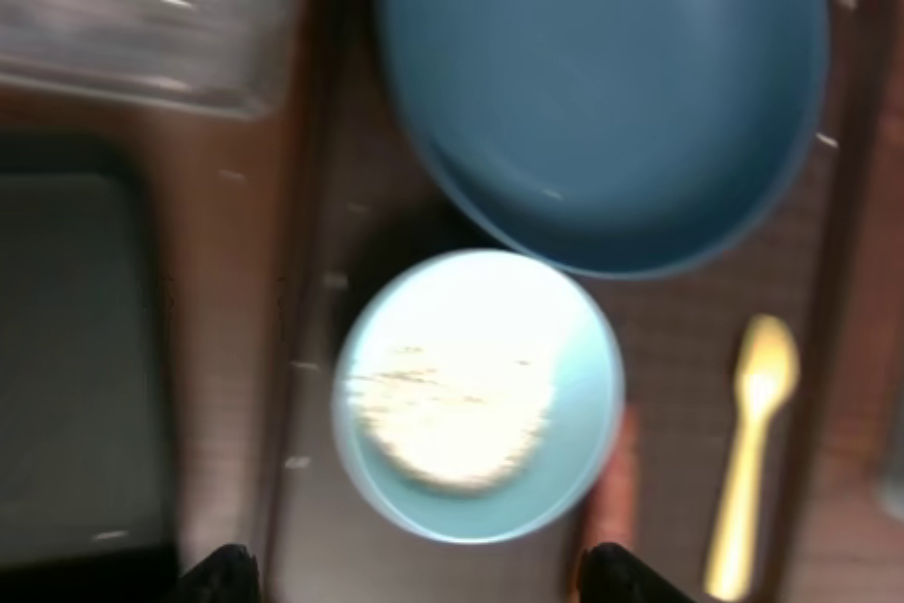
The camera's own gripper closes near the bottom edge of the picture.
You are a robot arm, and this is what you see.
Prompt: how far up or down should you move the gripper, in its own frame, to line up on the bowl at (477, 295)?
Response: 2.9 cm down.

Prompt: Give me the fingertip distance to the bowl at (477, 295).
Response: 19.7 cm.

